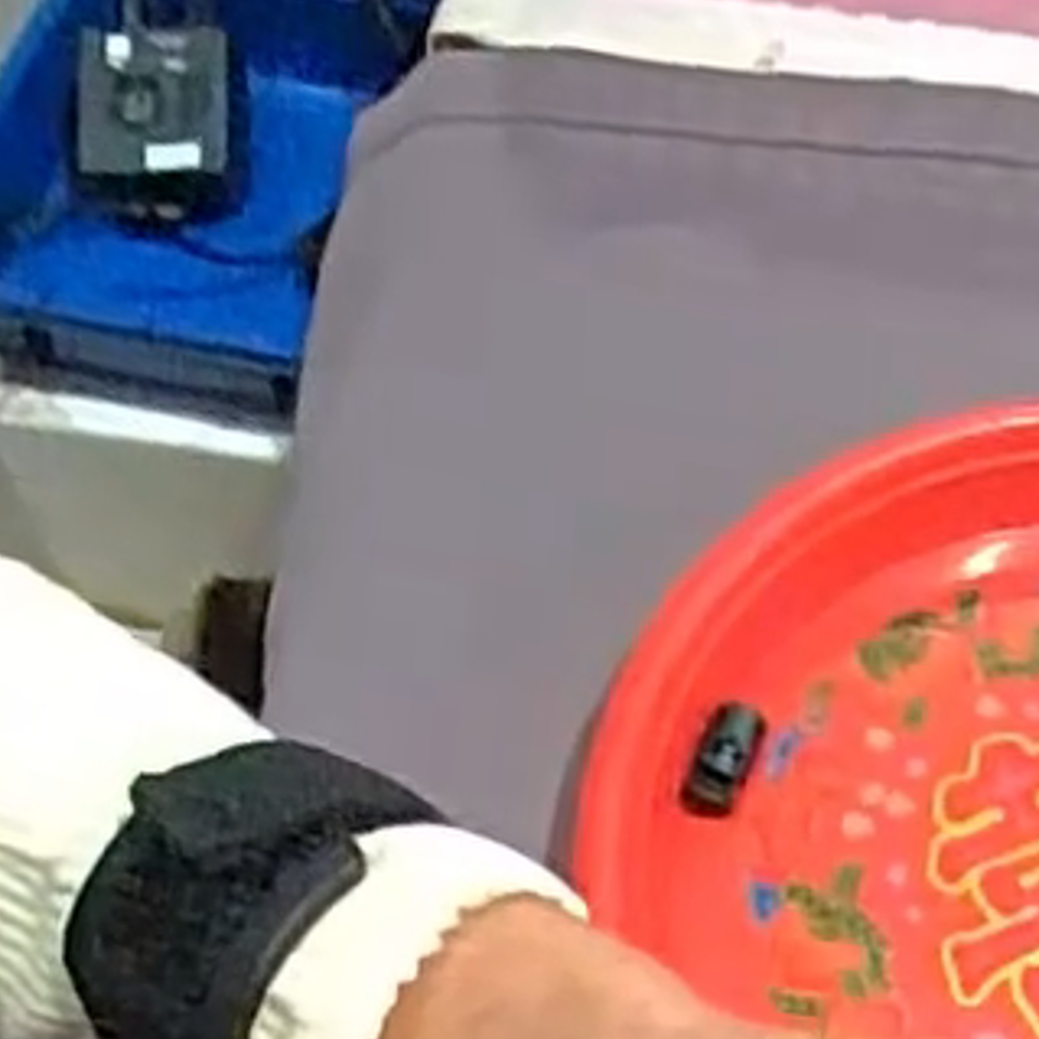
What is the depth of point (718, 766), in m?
0.46
